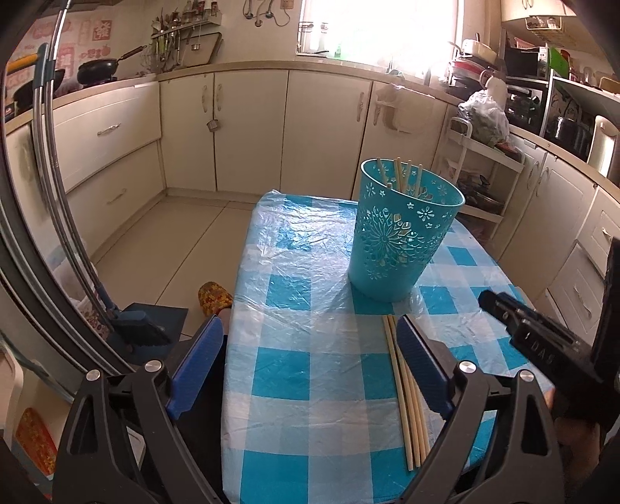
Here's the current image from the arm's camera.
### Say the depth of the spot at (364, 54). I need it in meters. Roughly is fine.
1.12 m

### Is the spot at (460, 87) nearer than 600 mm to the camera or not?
no

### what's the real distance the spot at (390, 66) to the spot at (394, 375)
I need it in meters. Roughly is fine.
1.55 m

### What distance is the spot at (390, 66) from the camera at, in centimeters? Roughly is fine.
105 cm

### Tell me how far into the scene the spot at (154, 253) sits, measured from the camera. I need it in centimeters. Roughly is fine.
92 cm

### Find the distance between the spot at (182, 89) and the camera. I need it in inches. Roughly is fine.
34 in

